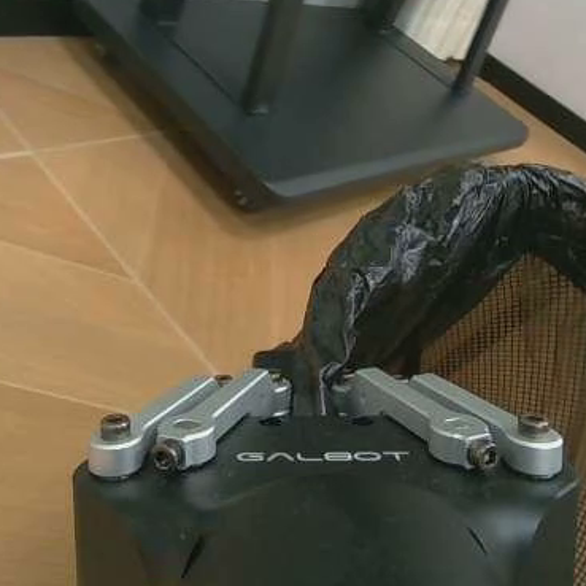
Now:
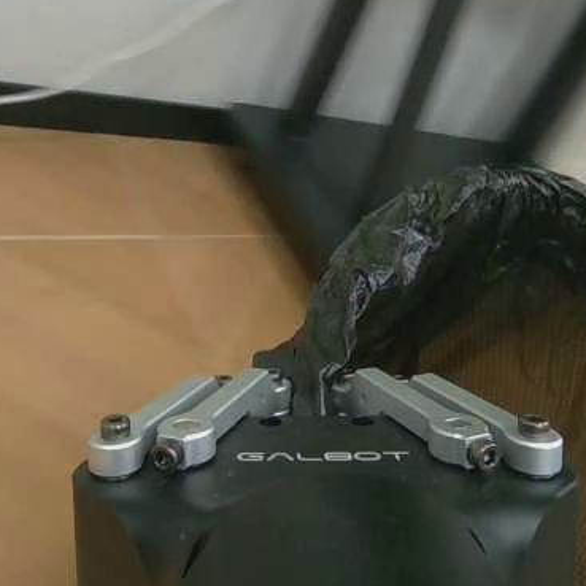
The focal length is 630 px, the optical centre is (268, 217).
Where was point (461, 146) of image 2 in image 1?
[325, 16]
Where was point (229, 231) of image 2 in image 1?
[107, 134]
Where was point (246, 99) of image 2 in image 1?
out of view
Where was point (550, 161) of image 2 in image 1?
[408, 23]
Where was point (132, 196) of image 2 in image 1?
out of view
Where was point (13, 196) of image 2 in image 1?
out of view
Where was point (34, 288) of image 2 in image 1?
out of view
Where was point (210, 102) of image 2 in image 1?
out of view
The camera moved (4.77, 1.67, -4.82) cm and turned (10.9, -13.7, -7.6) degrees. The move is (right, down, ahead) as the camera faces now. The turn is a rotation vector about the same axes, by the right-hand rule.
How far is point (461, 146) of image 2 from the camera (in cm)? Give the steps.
Same point in image 1: (325, 16)
Lens distortion: small
With the camera's turn undone = (325, 16) rotated by (-10.9, 13.7, 7.6) degrees = (497, 154)
Parallax in x = 497 - 461 = 36 px
Pixels from centre = 497 - 268 = 229 px
Depth = (focal length × move right - pixels from centre × move ahead) / parallax = (630 × 4.77 - 229 × (-4.82)) / 36 = (3005.1 - (-1103.78)) / 36 = 4108.88 / 36 = 114.1 cm
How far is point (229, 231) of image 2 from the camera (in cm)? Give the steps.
Same point in image 1: (107, 134)
Lens distortion: small
With the camera's turn undone = (107, 134) rotated by (-10.9, 13.7, 7.6) degrees = (266, 245)
Parallax in x = 266 - 229 = 37 px
Pixels from centre = 266 - 268 = -2 px
Depth = (focal length × move right - pixels from centre × move ahead) / parallax = (630 × 4.77 - (-2) × (-4.82)) / 37 = (3005.1 - 9.64) / 37 = 2995.46 / 37 = 81.0 cm
